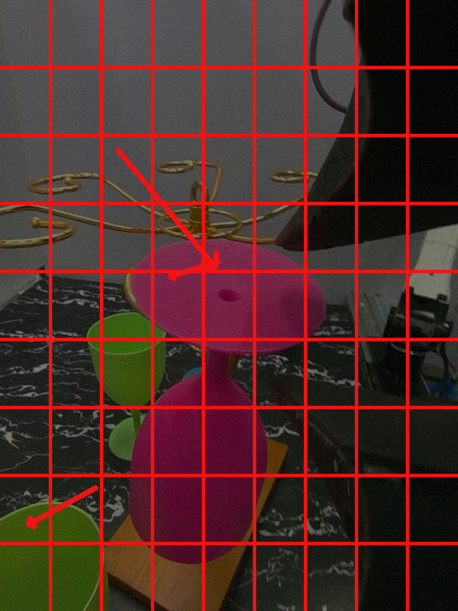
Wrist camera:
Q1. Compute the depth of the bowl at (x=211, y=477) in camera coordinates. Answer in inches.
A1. about 6.9 inches

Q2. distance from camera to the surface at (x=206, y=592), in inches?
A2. about 12.6 inches

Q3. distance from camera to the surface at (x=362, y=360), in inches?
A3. about 26.0 inches

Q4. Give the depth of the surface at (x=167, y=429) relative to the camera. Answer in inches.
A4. about 7.0 inches

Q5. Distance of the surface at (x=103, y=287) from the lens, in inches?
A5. about 33.3 inches

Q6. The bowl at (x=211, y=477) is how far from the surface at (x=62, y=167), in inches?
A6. about 32.5 inches

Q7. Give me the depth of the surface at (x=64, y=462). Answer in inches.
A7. about 17.7 inches

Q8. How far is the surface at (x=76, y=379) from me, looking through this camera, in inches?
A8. about 22.8 inches

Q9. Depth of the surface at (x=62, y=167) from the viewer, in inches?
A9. about 31.8 inches

